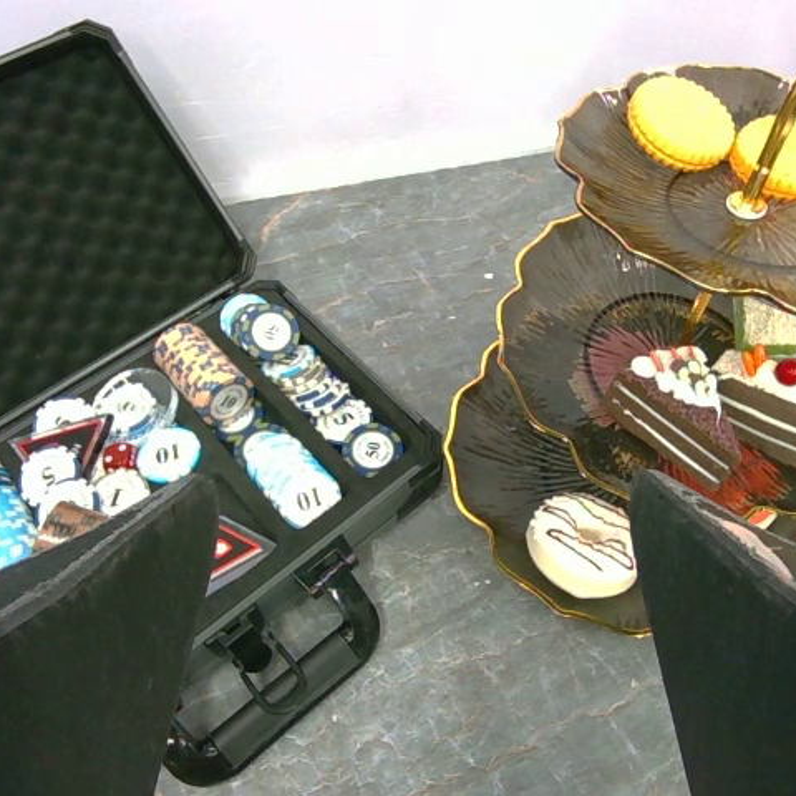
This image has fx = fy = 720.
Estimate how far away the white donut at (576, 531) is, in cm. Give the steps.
Actual span ~ 6.2 cm
Edges: (570, 492), (589, 597)
Span in the image = sqrt((589 - 570)**2 + (597 - 492)**2) = 107 px
Depth = focal length * actual span / span in the image = 720 * 6.2 / 107 = 41.7 cm
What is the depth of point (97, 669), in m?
0.094
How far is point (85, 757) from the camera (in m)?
0.091
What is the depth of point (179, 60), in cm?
58.9
